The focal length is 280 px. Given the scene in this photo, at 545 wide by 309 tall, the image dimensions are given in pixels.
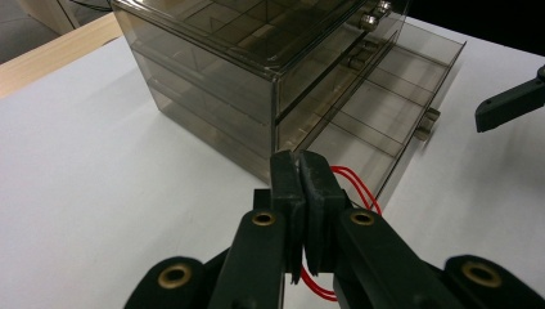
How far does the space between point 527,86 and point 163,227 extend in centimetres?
26.1

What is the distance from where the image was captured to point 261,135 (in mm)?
170

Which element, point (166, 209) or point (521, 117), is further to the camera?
point (521, 117)

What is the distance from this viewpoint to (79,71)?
299mm

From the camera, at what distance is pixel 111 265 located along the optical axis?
184 mm

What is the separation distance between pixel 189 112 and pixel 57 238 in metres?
0.128

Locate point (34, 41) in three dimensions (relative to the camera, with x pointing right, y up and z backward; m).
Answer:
(-1.332, 0.630, -1.547)

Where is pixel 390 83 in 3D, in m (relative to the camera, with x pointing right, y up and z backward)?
(0.119, 0.073, -0.282)

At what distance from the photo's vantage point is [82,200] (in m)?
0.211

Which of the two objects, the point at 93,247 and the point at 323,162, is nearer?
the point at 323,162

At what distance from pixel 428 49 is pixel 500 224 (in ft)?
0.631

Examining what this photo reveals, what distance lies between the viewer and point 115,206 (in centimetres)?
20.8

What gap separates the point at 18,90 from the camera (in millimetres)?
281

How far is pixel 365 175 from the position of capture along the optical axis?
0.223 meters

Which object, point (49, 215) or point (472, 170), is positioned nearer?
point (49, 215)

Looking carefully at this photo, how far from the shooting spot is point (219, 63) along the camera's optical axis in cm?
14.7

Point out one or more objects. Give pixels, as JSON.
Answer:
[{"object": "red rubber band", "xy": [356, 182]}]

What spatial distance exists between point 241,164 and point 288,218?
14.8cm
